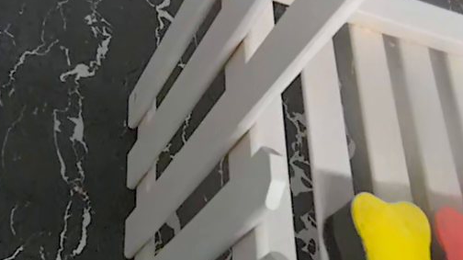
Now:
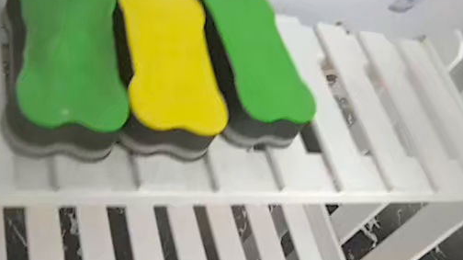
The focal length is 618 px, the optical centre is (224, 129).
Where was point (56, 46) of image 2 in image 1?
out of view
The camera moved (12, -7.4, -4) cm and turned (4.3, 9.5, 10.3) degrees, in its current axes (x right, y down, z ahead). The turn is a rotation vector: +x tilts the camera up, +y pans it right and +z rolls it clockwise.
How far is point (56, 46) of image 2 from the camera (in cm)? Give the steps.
Match in image 1: out of view, so can't triangulate
Depth ~ 21.1 cm
